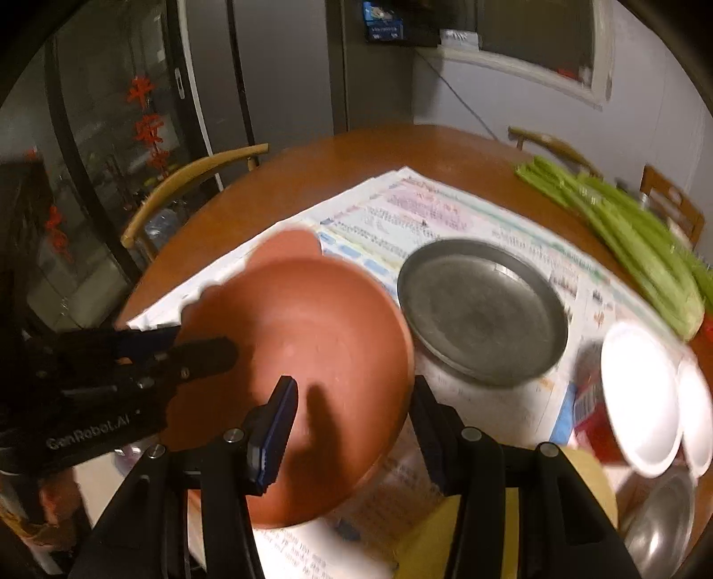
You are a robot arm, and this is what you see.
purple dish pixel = No purple dish in this image.
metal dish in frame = Y.
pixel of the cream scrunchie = Cream scrunchie not visible.
